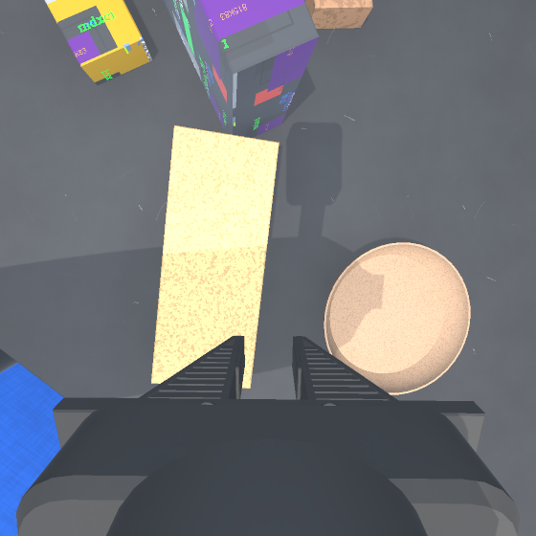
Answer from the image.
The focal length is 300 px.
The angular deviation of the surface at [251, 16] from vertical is 90°.
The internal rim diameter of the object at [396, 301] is 10.9cm.
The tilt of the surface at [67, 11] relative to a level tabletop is 0°.
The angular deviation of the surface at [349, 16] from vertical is 0°.
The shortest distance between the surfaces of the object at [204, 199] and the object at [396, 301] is 4.7cm.
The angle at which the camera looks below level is 81°.
